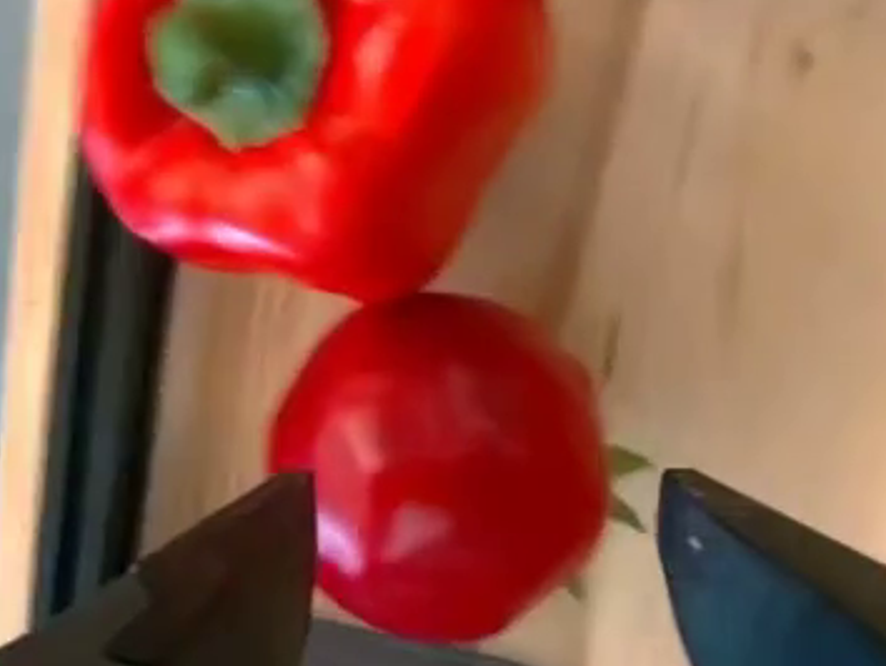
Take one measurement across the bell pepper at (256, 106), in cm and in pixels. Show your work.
True size ≈ 7.1 cm
Endpoints: (83, 106), (536, 106)
Size in pixels = 536 − 83 = 453 px
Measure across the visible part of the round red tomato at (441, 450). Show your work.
True size ≈ 5.7 cm
Endpoints: (383, 305), (509, 619)
Size in pixels = √((509 − 383)² + (619 − 305)²) = 338 px
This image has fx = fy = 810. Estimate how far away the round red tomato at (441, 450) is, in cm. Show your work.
Depth = focal length × true size ÷ size in pixels = 810 × 5.7 ÷ 338 = 13.7 cm
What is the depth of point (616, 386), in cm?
18.5
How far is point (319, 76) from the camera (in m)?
0.113
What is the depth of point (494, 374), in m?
0.133
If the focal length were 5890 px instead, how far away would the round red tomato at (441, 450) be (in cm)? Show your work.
Depth = focal length × true size ÷ size in pixels = 5890 × 5.7 ÷ 338 = 99.3 cm
